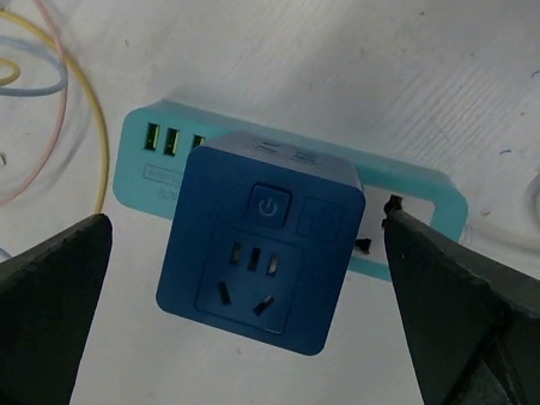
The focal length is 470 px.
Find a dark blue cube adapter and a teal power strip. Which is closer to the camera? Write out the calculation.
Dark blue cube adapter: at (265, 225), depth ≈ 14.8 cm
Teal power strip: at (162, 131), depth ≈ 21.1 cm
Comparison: 14.8 < 21.1
Closer to the camera: dark blue cube adapter
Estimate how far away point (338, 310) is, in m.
0.25
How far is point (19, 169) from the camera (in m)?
0.26
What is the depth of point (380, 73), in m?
0.22
